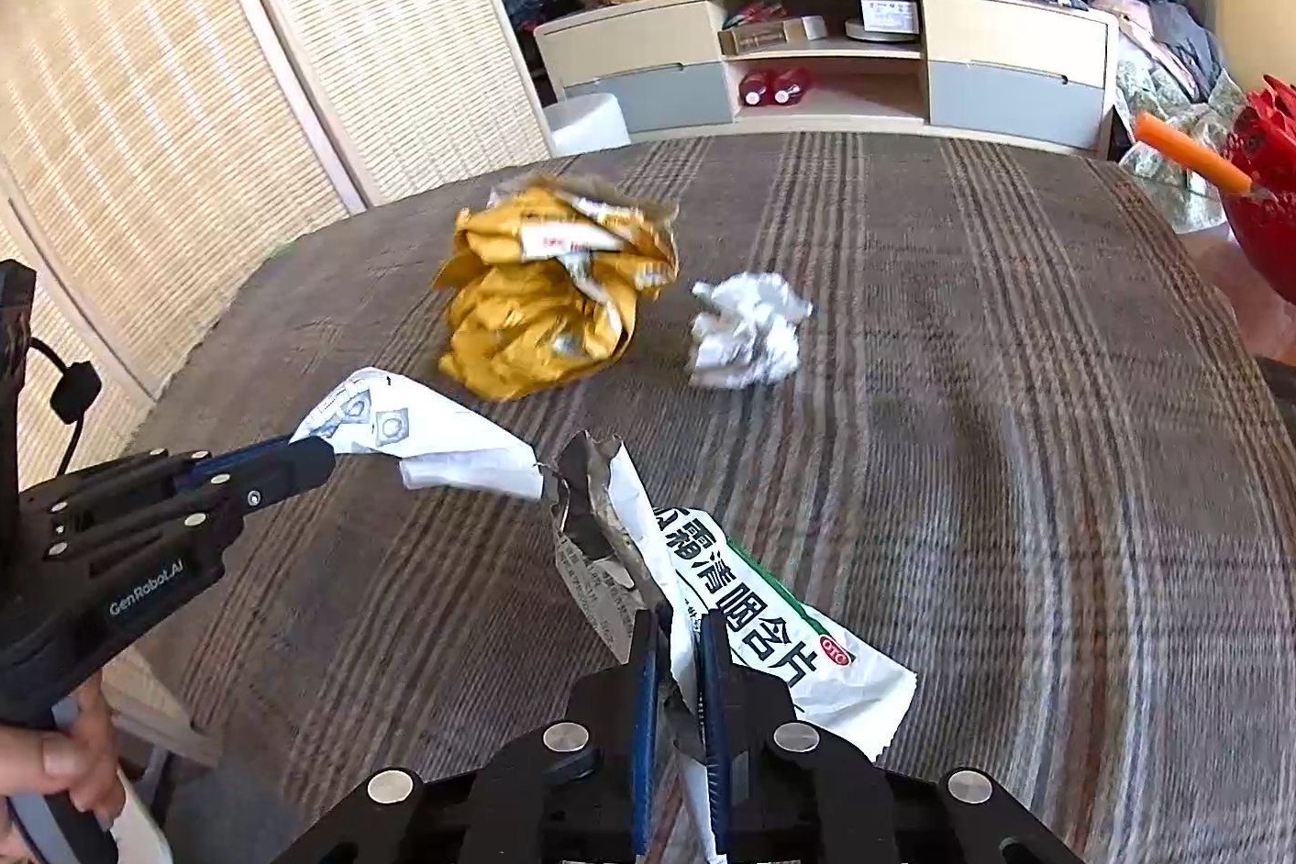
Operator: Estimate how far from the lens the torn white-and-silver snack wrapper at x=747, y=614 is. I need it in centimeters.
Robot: Approximately 12.7 centimeters
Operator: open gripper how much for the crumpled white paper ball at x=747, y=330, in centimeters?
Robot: Approximately 4.2 centimeters
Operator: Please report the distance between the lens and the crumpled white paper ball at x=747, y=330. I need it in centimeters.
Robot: Approximately 21.0 centimeters
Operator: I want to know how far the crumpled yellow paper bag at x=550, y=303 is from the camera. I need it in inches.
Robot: Approximately 9.0 inches
